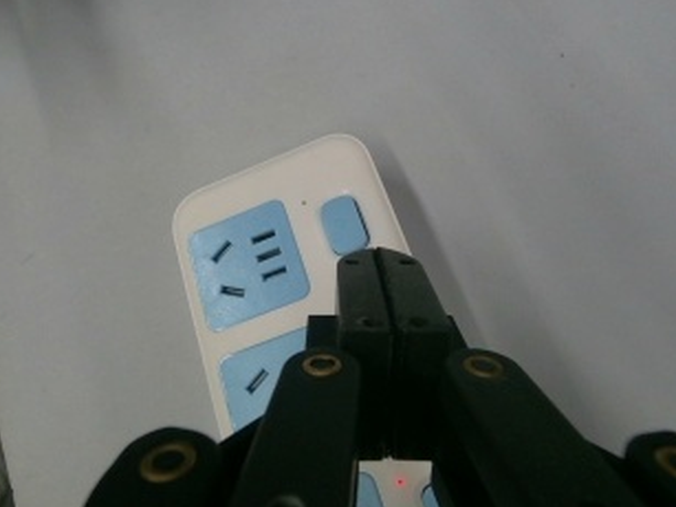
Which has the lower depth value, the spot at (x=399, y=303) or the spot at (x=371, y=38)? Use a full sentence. Comparing how far the spot at (x=399, y=303) and the spot at (x=371, y=38) are from the camera, the nearer is the spot at (x=399, y=303).
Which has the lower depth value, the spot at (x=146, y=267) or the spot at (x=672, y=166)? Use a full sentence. Comparing how far the spot at (x=146, y=267) and the spot at (x=672, y=166) are from the camera, the nearer is the spot at (x=672, y=166).
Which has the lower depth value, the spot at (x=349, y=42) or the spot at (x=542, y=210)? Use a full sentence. Comparing how far the spot at (x=349, y=42) and the spot at (x=542, y=210) are from the camera, the nearer is the spot at (x=542, y=210).
